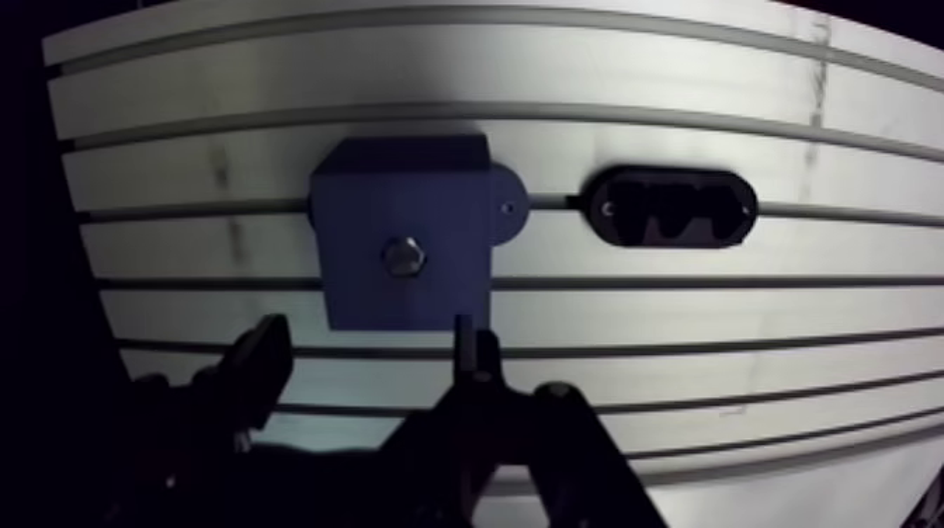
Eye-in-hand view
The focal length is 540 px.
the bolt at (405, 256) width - 0.018 m
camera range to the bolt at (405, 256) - 0.225 m
